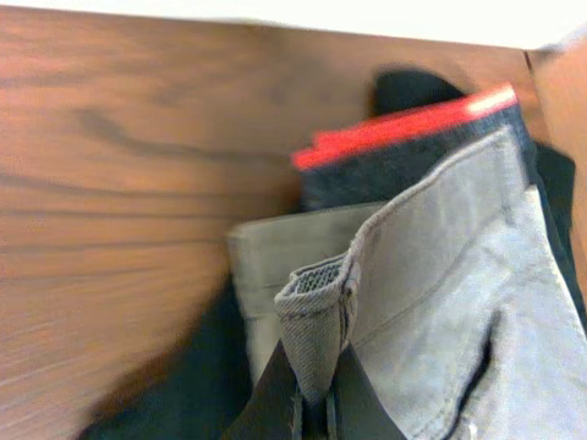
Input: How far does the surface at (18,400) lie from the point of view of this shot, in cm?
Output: around 19.5 centimeters
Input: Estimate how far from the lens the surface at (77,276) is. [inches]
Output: around 8.4 inches
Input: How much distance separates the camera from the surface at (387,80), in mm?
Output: around 312 millimeters
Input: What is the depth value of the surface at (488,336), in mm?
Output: around 228 millimeters
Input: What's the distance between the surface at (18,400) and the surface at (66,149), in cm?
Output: around 12.8 centimeters
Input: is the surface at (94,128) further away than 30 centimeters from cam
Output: no
